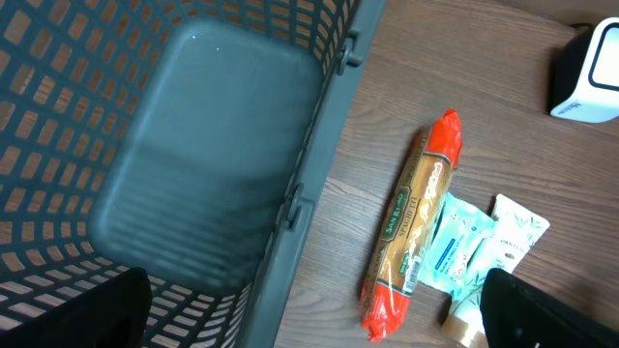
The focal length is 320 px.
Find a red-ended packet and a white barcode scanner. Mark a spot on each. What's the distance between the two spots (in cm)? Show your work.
Red-ended packet: at (418, 196), depth: about 40.9 cm
White barcode scanner: at (585, 90), depth: about 42.9 cm
Difference across the image: about 28.0 cm
Depth difference = 42.9 - 40.9 = 2.0 cm
Distance = sqrt(difference across the image^2 + depth difference^2) = sqrt(28.0^2 + 2.0^2) = 28.1 cm
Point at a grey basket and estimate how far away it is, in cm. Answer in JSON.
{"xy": [207, 82], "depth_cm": 44.8}
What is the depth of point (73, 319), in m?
0.064
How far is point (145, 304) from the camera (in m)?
0.090
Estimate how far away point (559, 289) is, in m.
0.448
